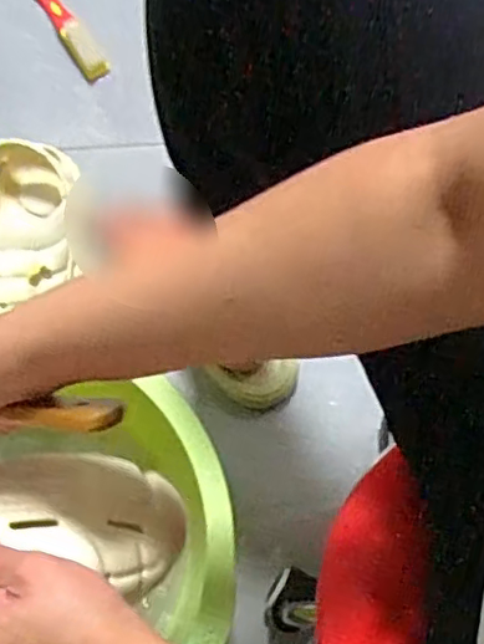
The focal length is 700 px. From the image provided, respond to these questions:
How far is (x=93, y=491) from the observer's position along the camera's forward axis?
428 millimetres

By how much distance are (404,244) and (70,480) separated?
0.830 feet

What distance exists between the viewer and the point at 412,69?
1.403 ft

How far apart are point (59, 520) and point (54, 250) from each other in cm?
36.0

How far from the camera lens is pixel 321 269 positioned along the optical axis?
11.88 inches

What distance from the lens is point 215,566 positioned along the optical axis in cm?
52.6

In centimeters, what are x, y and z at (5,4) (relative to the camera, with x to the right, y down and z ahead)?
(-28.5, -36.9, 91.6)

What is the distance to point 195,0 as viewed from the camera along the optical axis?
16.77 inches

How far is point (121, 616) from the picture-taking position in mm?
332

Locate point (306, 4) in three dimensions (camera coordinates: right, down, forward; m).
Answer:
(0.034, -0.165, 0.415)

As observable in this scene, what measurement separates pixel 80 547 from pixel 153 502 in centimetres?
6.1

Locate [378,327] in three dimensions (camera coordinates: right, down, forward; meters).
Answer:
(0.060, 0.005, 0.315)

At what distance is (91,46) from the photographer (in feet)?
2.875

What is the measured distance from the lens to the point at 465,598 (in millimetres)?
391

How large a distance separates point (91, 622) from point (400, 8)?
0.355 m

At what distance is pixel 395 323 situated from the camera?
312 mm
